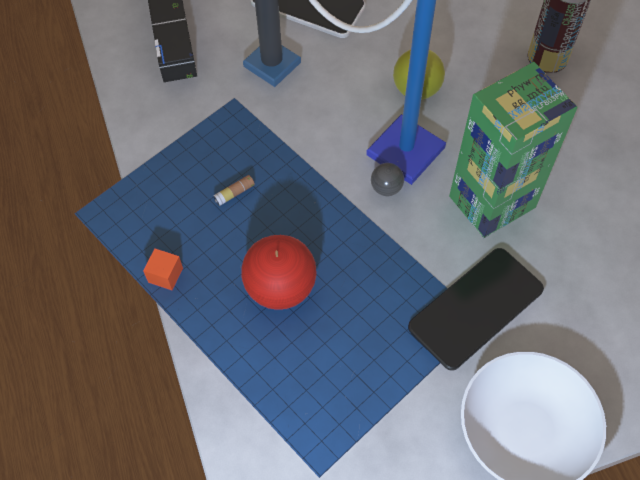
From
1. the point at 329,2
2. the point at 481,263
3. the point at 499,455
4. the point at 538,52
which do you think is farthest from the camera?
the point at 329,2

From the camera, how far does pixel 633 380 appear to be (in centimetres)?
90.9

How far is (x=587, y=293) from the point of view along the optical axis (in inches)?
37.73

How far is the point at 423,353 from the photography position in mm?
926

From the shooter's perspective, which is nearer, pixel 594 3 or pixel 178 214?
pixel 178 214

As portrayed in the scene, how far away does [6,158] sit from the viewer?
216.8 centimetres

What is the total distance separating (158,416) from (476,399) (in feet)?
3.645

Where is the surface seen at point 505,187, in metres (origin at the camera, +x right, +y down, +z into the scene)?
(0.196, -0.056, 0.902)

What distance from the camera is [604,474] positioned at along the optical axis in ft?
5.821

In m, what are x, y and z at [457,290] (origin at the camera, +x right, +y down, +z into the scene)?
(0.154, 0.056, 0.952)

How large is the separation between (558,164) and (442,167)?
0.142m

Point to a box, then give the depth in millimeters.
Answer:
(510, 147), 835 millimeters

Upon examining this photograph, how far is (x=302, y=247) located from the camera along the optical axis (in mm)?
917

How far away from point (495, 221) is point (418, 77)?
0.188 meters

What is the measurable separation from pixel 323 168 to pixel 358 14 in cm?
24.7

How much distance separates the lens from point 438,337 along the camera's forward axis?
926mm

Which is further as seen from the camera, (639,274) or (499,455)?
(639,274)

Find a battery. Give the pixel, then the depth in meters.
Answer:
(234, 190), 1.012 meters

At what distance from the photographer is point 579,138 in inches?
41.70
